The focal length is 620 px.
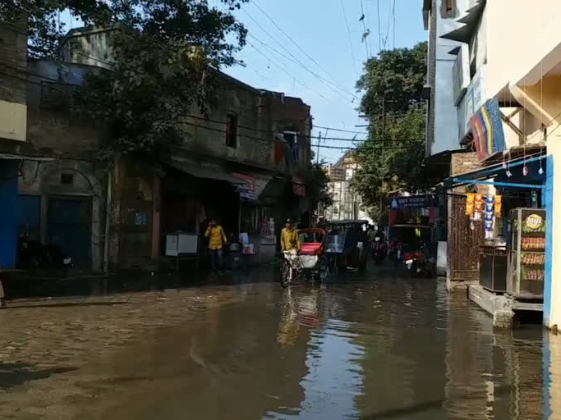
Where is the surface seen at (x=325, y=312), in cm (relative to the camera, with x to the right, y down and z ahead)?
(84, 191, 1155)

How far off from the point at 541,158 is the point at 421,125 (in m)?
21.1

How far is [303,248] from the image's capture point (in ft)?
55.7

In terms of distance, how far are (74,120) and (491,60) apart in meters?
11.6

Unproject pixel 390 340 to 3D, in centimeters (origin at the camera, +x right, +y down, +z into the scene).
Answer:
(157, 186, 881)

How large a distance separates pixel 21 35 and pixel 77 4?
6.03 ft

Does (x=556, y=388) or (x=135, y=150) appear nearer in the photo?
(x=556, y=388)

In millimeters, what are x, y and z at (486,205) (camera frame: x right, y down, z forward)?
(4408, -97, 13181)

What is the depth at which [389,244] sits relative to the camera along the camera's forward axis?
35.0 m

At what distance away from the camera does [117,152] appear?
18324mm

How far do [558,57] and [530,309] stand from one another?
4149 mm

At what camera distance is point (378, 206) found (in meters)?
38.8

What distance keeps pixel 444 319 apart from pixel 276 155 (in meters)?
18.3

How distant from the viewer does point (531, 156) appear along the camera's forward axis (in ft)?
35.0

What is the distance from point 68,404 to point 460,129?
16703 mm

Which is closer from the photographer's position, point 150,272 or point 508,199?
point 508,199

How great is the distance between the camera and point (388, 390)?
20.1 feet

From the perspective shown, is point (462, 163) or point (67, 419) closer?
point (67, 419)

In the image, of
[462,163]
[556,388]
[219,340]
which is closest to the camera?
[556,388]

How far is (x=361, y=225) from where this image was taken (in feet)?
87.6

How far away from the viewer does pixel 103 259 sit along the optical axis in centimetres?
1837

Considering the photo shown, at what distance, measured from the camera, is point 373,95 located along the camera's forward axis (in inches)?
1434

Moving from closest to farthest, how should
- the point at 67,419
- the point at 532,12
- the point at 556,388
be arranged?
the point at 67,419, the point at 556,388, the point at 532,12
